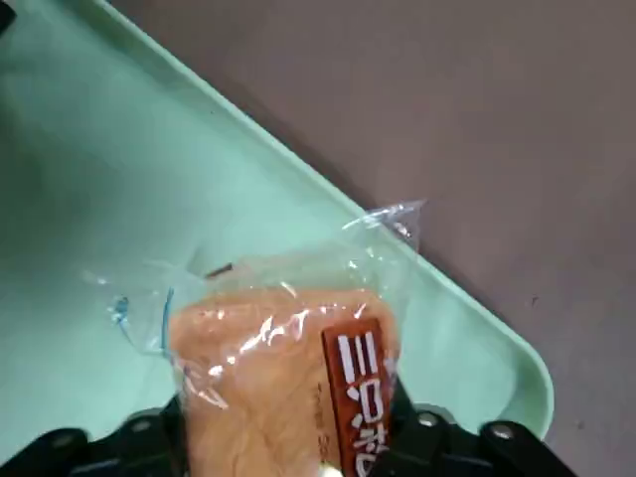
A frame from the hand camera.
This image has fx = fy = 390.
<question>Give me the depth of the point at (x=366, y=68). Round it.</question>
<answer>16 centimeters</answer>
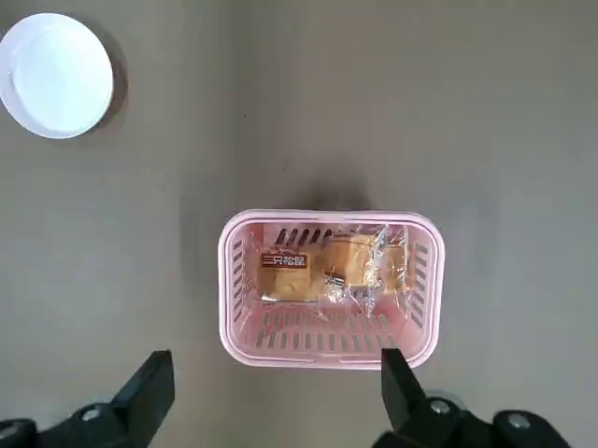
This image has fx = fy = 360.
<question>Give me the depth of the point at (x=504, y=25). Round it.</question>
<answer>54 centimeters</answer>
